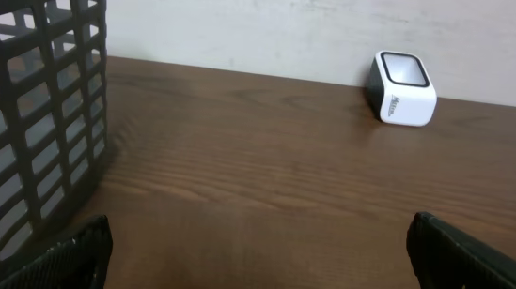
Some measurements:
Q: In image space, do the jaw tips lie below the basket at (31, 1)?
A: Yes
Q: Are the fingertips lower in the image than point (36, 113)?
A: Yes
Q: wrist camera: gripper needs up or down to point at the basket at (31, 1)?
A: up
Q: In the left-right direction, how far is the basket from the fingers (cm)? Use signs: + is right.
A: -12.3
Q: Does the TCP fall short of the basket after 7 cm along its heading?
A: Yes
